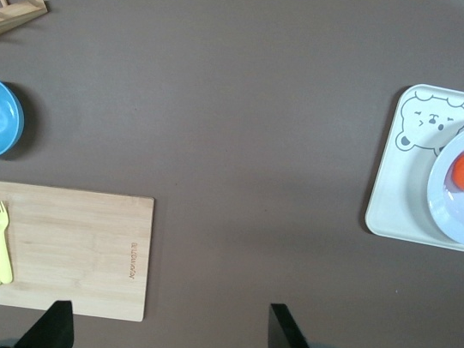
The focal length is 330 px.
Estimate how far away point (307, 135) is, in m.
0.58
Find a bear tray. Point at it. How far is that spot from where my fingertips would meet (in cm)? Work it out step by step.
Where the fingertips would meet: pixel (171, 322), depth ≈ 16.4 cm
Bear tray: pixel (394, 206), depth ≈ 59.0 cm
Ahead = object depth - fingertip depth = 59.0 - 16.4 = 42.6 cm
Right of the fingertips ≈ 37.3 cm
Down from the fingertips ≈ -4.5 cm
Distance = sqrt(ahead^2 + right^2 + down^2) = sqrt(42.6^2 + 37.3^2 + (-4.5)^2) = 56.8 cm
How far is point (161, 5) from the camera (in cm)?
54.4
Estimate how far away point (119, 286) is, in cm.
61.4
